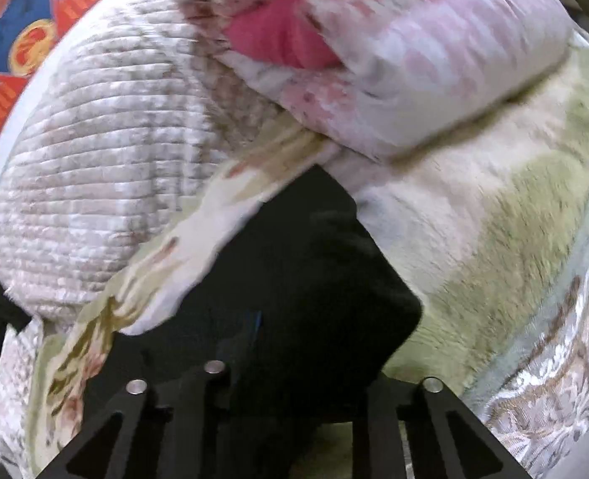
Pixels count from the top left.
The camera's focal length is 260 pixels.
Given the spot at pixel 226,38 and the spot at pixel 465,381, return the one closer to the camera. spot at pixel 465,381
Which of these is closer to the viewer: the spot at pixel 489,241 or the spot at pixel 225,227? spot at pixel 489,241
What is the true 3D distance from the spot at pixel 225,227 to the spot at pixel 465,381 (inches)? Just the number. 9.7
So how far is the spot at pixel 226,38 from the spot at pixel 404,404 (inches)? Just the number. 18.9
